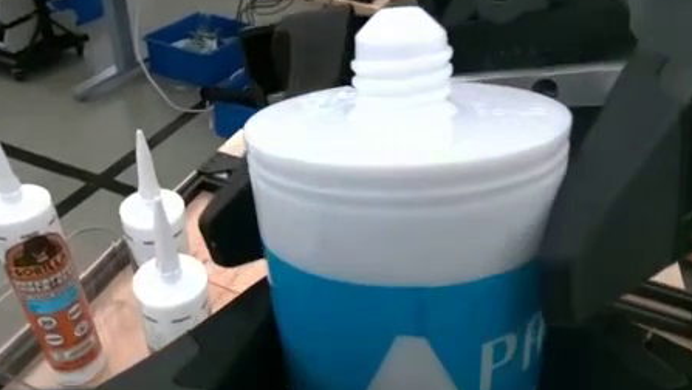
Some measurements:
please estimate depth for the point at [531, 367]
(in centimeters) 7.9 centimeters from the camera.
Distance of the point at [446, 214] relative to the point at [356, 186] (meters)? It comes to 0.012 meters.
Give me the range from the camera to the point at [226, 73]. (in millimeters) 2878 millimeters or so.
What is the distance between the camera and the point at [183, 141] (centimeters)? 248.9 centimeters from the camera.
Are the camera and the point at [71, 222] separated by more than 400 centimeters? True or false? False
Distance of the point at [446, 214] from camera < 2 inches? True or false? False
